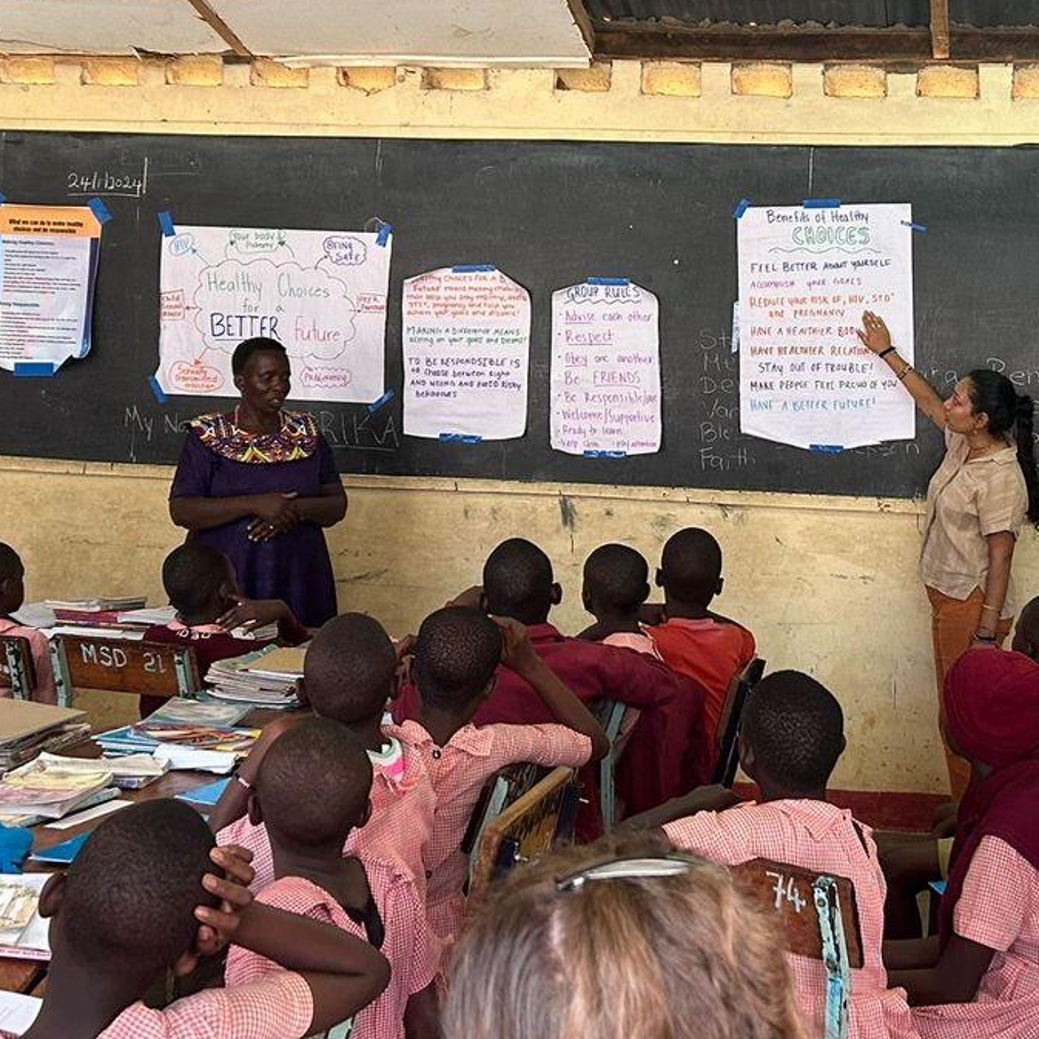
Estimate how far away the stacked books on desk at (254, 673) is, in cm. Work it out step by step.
Edges: (204, 675), (303, 677)
True span ≈ 20.8 cm
Span in pixels = √((303 − 204)² + (677 − 675)²) = 99 px
Focal length ≈ 1580 px
Depth = focal length × true span / span in pixels = 1580 × 20.8 / 99 = 332.0 cm
